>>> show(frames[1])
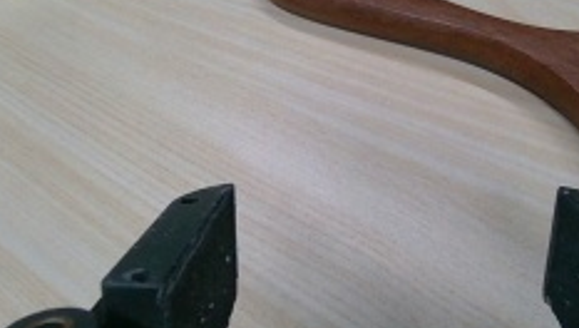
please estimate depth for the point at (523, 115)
14.8 cm

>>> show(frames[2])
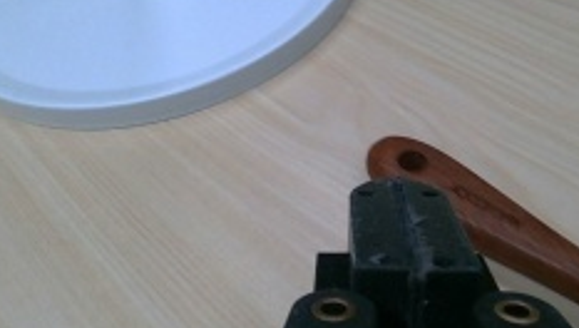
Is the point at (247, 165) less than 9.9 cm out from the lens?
no

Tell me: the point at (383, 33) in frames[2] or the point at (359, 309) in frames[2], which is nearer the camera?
the point at (359, 309) in frames[2]

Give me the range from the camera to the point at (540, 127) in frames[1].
14.5 cm

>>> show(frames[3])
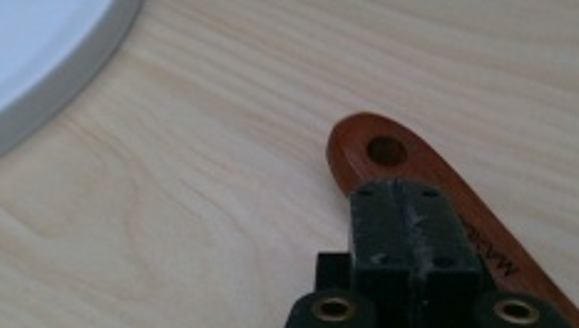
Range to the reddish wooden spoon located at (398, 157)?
11.7 cm

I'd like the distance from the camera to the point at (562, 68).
15.5 cm

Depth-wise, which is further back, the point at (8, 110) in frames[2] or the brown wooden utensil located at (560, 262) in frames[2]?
the point at (8, 110) in frames[2]

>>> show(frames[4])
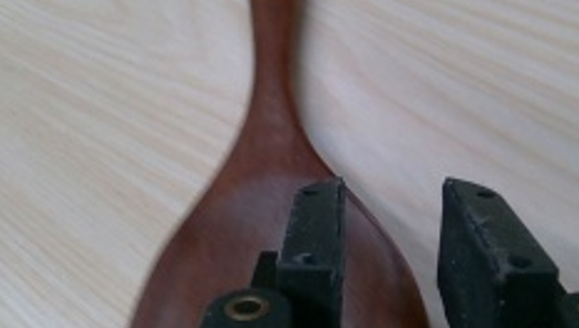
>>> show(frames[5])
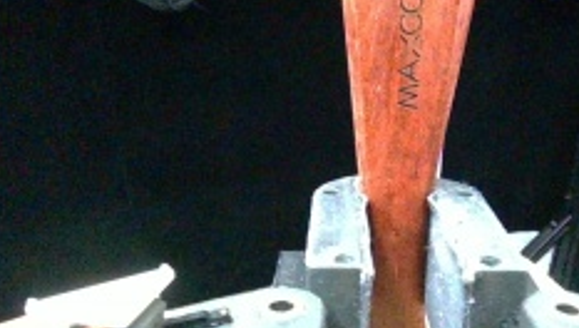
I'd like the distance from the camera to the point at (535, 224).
136.9 cm

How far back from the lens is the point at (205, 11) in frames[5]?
92.8 cm

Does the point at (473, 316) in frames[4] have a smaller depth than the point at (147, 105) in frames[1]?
yes

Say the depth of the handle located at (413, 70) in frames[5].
8.3 cm

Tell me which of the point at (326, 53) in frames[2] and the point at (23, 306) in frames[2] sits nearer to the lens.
the point at (23, 306) in frames[2]

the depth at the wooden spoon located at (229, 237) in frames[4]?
14.2 cm

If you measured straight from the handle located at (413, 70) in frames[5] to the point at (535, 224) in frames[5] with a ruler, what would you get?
144.4 cm

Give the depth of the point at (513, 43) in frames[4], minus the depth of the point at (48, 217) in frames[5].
-84.2 cm

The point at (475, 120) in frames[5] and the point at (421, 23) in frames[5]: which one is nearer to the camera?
the point at (421, 23) in frames[5]

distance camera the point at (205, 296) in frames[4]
13.3 cm

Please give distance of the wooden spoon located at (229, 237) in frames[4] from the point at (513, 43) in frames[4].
10.4 cm

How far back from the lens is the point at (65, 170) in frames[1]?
17.0 cm

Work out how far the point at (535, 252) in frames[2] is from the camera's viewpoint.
15.3 cm

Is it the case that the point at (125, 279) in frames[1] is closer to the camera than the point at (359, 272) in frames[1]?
yes

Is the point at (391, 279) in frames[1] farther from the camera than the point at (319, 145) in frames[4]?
no

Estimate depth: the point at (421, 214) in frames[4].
14.6 cm

